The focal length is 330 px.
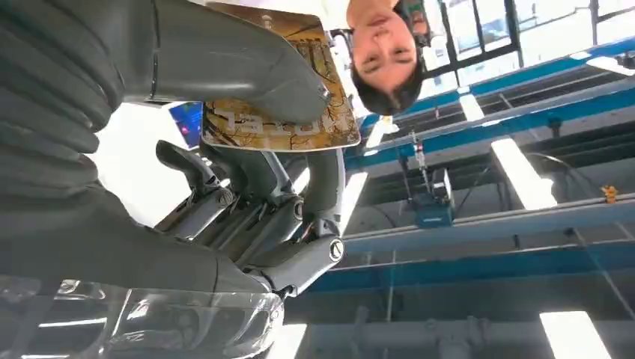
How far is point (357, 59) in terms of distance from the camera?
0.74m

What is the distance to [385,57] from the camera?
703 mm

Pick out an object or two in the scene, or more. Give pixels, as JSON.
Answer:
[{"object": "gold-patterned card", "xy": [334, 87]}]

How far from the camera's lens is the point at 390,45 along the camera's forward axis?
694 mm

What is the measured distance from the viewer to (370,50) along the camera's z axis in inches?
27.99

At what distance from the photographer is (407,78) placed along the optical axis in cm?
71.2
